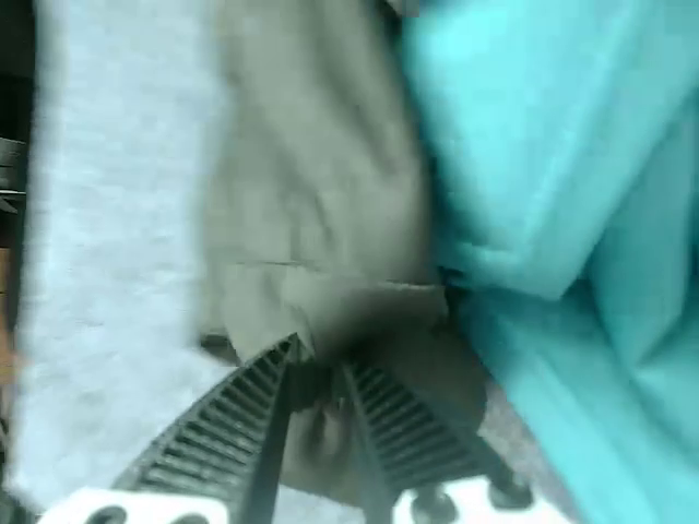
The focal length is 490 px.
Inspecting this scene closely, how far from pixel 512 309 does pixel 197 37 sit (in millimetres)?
177

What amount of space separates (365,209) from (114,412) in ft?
0.643

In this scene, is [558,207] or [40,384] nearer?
[558,207]

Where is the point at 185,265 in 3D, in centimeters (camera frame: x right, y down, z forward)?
(-7.4, 0.1, 22.6)

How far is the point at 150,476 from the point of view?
0.083m

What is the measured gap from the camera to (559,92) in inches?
3.99

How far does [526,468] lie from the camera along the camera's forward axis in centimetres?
17.1

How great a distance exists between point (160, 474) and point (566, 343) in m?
0.121

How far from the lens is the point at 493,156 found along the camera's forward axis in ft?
0.361

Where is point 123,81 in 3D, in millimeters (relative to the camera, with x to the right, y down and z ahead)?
(-108, -88, 239)

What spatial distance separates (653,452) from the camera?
146mm

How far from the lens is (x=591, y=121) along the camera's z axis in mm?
99

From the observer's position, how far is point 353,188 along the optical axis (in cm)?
12.5

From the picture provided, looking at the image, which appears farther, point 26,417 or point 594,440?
point 26,417

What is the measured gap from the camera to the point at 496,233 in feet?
0.385

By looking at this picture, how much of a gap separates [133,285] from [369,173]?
163 millimetres

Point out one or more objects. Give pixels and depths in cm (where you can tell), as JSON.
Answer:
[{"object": "olive shirt", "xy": [316, 197]}, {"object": "teal shirt", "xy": [546, 164], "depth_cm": 10.3}]
